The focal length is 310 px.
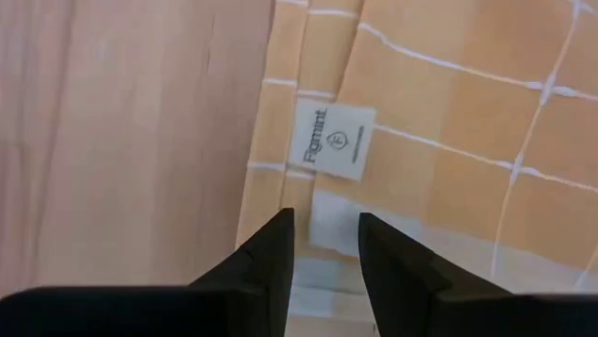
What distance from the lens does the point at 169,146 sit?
11.2 cm

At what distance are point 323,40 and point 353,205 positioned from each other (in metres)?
0.063

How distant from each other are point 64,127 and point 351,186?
10.7cm

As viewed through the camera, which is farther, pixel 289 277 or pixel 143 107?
pixel 143 107

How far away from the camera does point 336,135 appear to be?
4.47 inches

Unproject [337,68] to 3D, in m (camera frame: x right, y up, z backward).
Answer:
(0.014, 0.037, -0.114)

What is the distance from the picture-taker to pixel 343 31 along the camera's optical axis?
0.373 feet

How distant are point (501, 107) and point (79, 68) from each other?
156mm

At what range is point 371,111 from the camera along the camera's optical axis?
11.3cm

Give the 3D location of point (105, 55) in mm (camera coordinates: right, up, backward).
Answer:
(-71, 41, -110)

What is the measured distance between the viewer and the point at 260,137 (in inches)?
4.45

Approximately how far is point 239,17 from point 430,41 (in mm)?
72

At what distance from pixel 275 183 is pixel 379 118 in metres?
0.045

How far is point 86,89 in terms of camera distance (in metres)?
0.110

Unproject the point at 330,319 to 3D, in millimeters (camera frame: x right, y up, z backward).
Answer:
(12, -58, -116)

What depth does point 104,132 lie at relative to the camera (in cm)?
11.0

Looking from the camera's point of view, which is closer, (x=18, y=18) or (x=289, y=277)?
(x=289, y=277)

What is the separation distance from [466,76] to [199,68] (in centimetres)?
9.9

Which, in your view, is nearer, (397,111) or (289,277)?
(289,277)

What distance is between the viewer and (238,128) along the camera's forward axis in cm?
11.4

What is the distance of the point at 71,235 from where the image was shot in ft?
0.356
